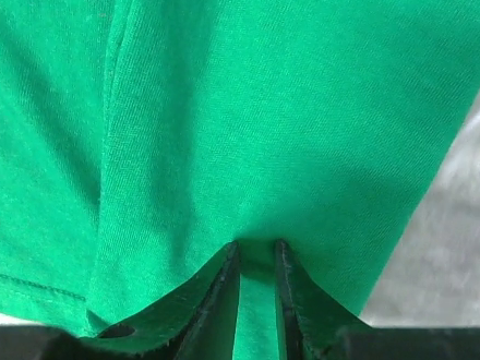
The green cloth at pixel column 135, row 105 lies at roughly 13.0 centimetres from the camera.
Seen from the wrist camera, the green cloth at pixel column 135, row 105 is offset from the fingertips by 3.6 centimetres left.
